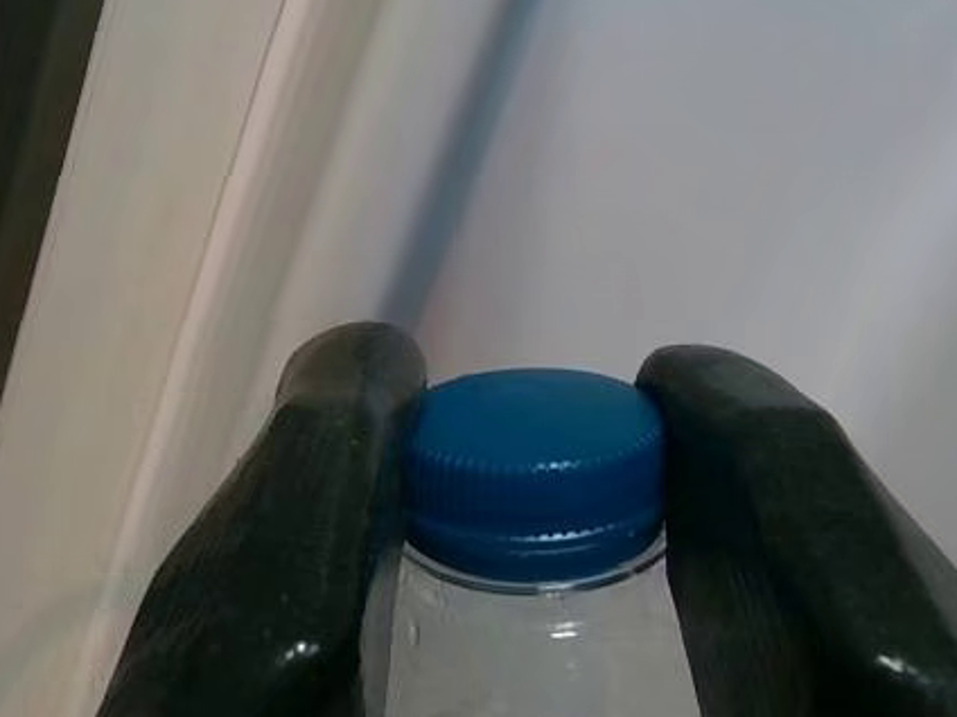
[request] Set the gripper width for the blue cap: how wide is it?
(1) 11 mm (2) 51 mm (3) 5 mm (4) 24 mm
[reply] 4
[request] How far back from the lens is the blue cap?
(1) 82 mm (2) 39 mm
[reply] 1
